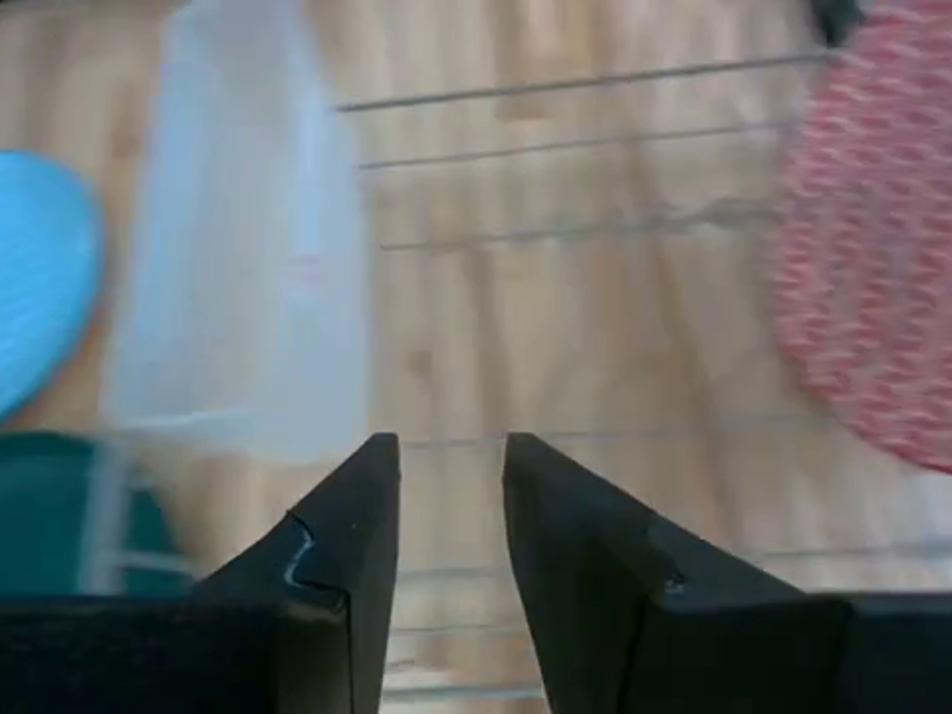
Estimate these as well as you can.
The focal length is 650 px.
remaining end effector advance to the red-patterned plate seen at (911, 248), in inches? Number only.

6.9

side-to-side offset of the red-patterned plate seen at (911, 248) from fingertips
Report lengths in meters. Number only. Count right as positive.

0.203

